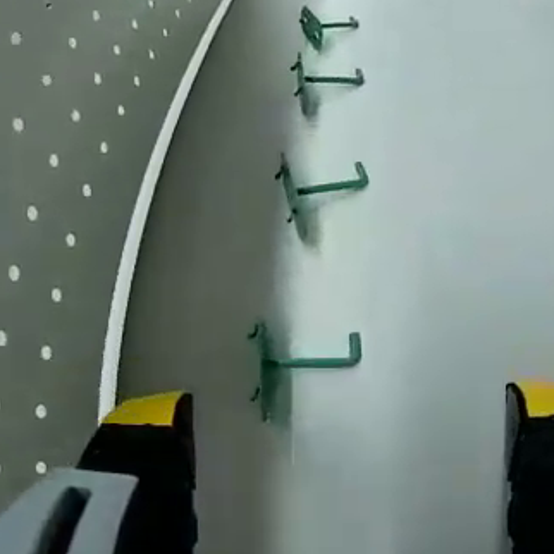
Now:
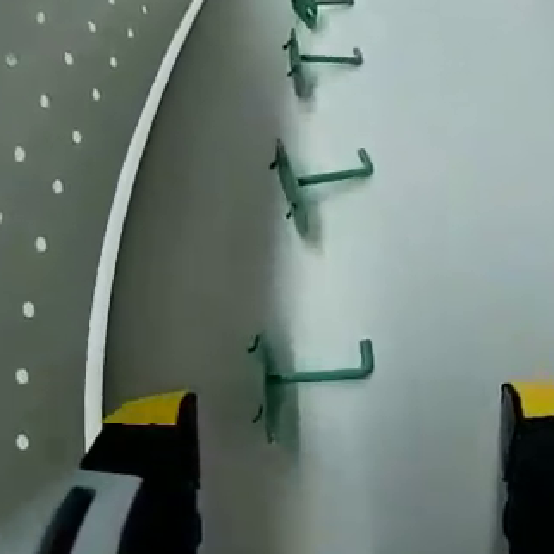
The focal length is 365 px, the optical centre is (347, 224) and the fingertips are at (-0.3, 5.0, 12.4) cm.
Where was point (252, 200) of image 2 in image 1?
[258, 208]
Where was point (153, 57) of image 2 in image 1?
[173, 77]
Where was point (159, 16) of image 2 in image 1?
[178, 38]
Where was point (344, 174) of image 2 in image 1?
[341, 185]
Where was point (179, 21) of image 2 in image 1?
[197, 42]
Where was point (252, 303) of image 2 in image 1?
[254, 298]
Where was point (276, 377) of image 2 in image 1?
[273, 362]
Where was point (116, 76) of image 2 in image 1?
[139, 94]
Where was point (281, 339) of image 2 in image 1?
[279, 330]
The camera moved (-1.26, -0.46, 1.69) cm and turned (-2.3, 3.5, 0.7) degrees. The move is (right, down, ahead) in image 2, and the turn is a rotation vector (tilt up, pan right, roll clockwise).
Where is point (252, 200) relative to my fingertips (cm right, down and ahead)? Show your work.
Match in image 1: (258, 208)
Lens distortion: too large to triangulate
Estimated depth ≈ 16.5 cm
Right of the camera = (x - centre x) * depth / focal length = (252 - 347) * 16.5 / 365 = -4.3 cm
Down from the camera = (y - centre y) * depth / focal length = (200 - 224) * 16.5 / 365 = -1.1 cm
Offset = (right, down, depth) - fingertips = (-4.3, -1.1, 16.5) - (-0.3, 5.0, 12.4) = (-4.0, -6.1, 4.1) cm
Between the fingers? no
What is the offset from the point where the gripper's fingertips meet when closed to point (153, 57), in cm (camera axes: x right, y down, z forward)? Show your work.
Match in image 1: (173, 77)
Lens distortion: too large to triangulate
Estimated depth ≈ 19.1 cm
Right of the camera ≈ -12.3 cm
Down from the camera ≈ -10.6 cm
Offset = (right, down, depth) - fingertips = (-12.3, -10.6, 19.1) - (-0.3, 5.0, 12.4) = (-12.0, -15.6, 6.7) cm
Between the fingers? no
